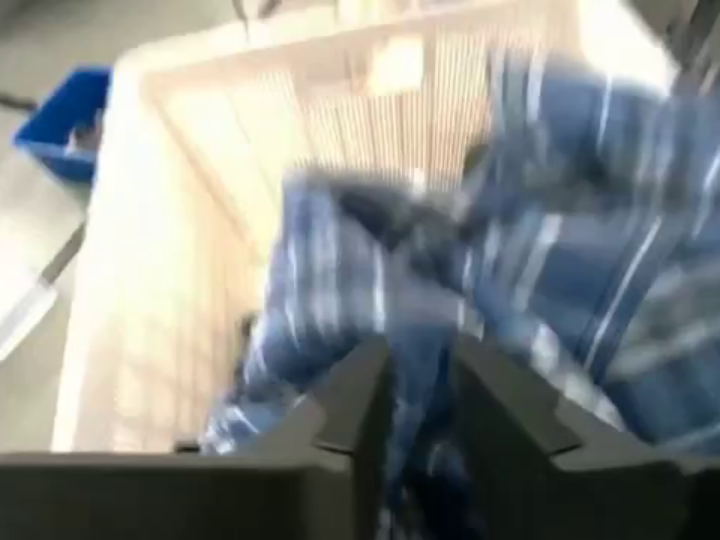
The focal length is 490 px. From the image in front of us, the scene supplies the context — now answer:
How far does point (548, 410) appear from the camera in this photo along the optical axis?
2.67 inches

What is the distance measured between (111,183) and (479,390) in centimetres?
25.7

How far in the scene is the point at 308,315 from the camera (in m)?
0.116

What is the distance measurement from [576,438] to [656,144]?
0.110 meters

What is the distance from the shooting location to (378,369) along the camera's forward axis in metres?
0.084

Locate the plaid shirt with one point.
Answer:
(417, 353)

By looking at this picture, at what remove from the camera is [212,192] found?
1.306 feet

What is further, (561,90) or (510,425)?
(561,90)

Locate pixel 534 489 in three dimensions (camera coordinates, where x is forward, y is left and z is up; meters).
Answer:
(0.059, -0.022, -0.028)

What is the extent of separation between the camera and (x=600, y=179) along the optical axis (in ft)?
0.455

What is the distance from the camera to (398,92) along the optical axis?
34.3cm

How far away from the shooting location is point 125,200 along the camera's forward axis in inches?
11.07

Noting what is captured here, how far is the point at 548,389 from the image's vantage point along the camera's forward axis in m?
0.075

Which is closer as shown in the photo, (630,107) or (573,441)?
(573,441)

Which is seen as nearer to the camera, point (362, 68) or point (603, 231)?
point (603, 231)

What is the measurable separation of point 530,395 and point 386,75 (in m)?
0.302

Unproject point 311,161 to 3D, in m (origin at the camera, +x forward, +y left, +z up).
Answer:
(0.384, 0.038, 0.085)

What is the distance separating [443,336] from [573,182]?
2.68 inches
